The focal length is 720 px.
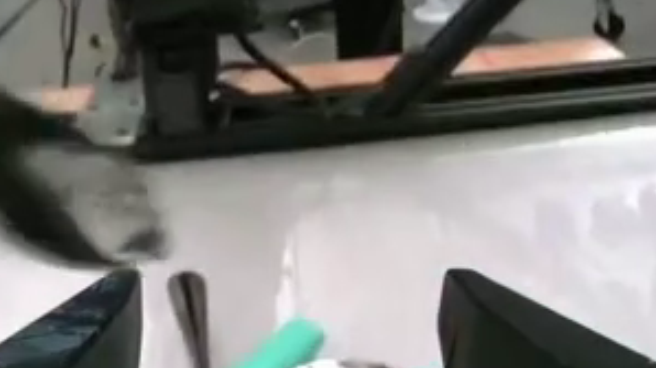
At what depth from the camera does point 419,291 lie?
347mm

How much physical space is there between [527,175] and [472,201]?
0.148 feet

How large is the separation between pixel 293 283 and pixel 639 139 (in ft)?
0.824

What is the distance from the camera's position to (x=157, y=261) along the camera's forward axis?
1.226 feet

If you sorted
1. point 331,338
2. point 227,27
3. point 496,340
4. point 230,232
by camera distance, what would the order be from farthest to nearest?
point 227,27, point 230,232, point 331,338, point 496,340

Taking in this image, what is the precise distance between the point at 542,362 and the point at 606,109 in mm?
457

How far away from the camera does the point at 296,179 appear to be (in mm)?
450

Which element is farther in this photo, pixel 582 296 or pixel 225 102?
pixel 225 102

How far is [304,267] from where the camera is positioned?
366 mm

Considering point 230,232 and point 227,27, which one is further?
point 227,27

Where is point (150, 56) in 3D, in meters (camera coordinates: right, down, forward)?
(-0.121, -0.087, 0.473)

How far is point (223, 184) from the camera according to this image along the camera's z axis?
0.449m

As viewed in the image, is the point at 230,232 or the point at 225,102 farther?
the point at 225,102

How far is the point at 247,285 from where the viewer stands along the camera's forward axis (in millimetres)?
356

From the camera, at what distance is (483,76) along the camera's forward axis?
20.68 inches

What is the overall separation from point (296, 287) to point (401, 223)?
0.077 metres

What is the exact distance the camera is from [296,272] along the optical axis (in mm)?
364

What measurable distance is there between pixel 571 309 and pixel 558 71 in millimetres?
241

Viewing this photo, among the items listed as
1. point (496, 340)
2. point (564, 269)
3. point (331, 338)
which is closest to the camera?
point (496, 340)

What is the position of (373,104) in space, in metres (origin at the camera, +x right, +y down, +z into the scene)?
(0.028, -0.053, 0.483)

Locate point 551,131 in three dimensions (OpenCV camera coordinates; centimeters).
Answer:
(14.3, -3.5, 49.3)

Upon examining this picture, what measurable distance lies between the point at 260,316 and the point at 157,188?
0.149 metres

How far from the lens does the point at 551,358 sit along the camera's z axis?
3.17 inches
